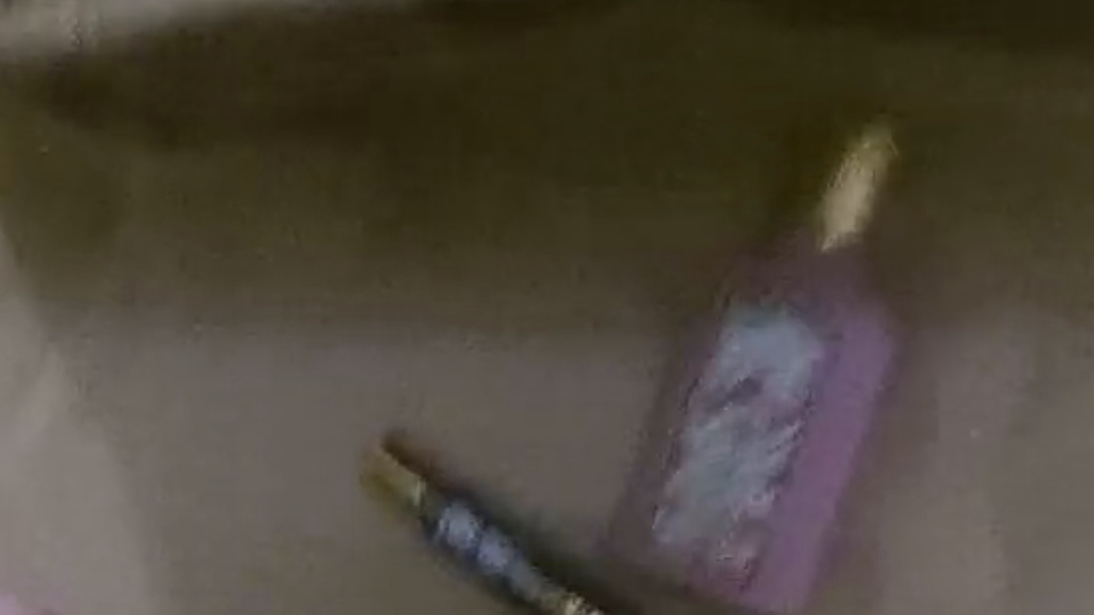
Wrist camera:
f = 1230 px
the pink bottle at [778, 383] real-world length: 0.061 m.
width of the pink bottle at [778, 383] in scene: 0.023 m.
